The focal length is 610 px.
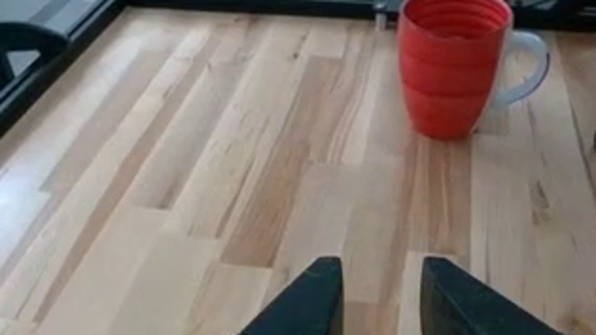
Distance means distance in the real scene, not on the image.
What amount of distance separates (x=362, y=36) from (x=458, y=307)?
1.999 ft

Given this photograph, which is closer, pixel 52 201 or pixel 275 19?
pixel 52 201

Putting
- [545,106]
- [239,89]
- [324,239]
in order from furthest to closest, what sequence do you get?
[239,89]
[545,106]
[324,239]

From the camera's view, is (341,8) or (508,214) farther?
(341,8)

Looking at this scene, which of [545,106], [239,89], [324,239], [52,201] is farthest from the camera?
[239,89]

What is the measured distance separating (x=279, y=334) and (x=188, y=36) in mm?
646

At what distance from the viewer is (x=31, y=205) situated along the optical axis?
0.48 m

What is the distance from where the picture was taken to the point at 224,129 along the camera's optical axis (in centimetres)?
54.8

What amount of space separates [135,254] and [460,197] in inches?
9.54

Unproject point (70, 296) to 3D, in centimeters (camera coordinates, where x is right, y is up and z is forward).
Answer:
(-14.9, -8.5, 41.0)

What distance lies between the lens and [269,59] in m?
0.64

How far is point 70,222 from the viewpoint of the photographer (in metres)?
0.47

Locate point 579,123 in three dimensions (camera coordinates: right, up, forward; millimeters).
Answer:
(248, 38, 525)

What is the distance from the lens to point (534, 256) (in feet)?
1.35

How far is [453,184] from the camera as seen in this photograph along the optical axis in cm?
47.3

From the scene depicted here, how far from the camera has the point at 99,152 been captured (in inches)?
20.96

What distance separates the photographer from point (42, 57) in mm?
627

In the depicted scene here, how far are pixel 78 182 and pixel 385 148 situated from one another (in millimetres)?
251

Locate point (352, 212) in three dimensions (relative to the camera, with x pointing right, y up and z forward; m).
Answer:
(0.041, -0.034, 0.455)

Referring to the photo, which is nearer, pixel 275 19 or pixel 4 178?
pixel 4 178

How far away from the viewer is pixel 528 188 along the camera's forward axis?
0.46 meters

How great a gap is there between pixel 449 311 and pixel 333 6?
0.65 m

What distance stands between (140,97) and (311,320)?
21.56 inches
